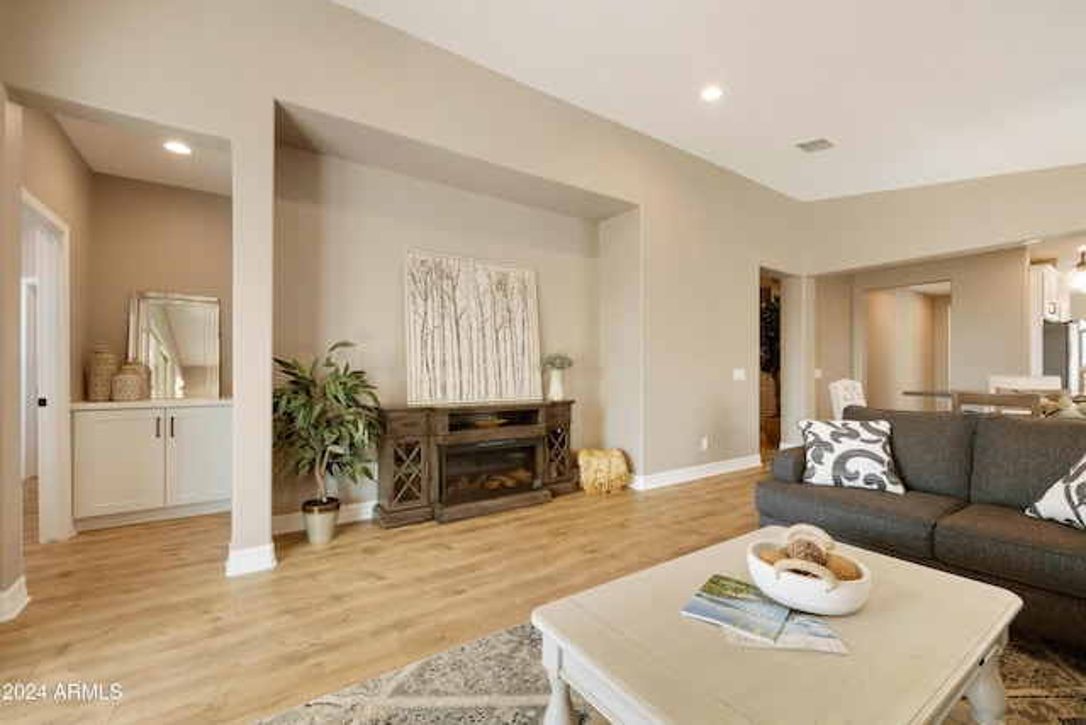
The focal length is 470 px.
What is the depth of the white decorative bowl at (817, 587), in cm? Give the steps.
Edges: (747, 567), (871, 588)
Actual size ~ 34.1 cm
Size in pixels = sqrt((871 - 747)**2 + (588 - 567)**2) = 126 px
Distance from the camera = focal length * actual size / size in pixels = 470 * 34.1 / 126 = 127.2 cm
